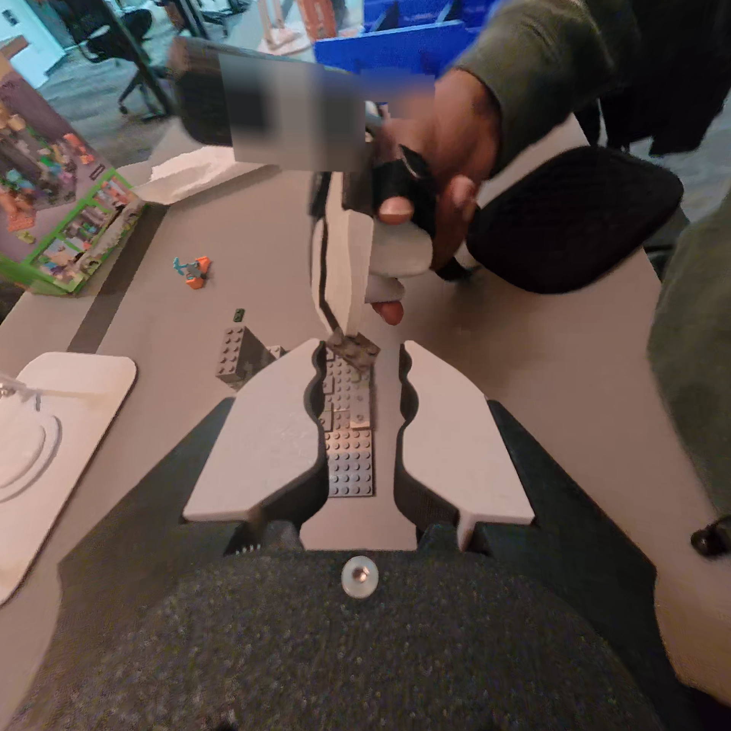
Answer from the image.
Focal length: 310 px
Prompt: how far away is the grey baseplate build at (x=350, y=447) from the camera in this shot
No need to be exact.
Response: That's 9 inches.

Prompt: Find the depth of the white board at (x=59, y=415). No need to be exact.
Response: The white board at (x=59, y=415) sits about 12 inches away.

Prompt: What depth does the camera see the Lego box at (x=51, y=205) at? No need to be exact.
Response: That's 15 inches.

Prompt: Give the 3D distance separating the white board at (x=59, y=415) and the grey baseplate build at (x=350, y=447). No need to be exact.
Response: roughly 12 inches

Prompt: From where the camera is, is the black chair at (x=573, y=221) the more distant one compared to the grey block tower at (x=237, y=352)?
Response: Yep

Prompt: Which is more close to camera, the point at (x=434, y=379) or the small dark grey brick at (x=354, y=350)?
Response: The point at (x=434, y=379) is the nearer one.

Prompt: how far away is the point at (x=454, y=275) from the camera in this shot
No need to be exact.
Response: 11 inches, roughly.

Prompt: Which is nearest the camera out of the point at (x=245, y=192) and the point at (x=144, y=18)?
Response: The nearer one is the point at (x=245, y=192).

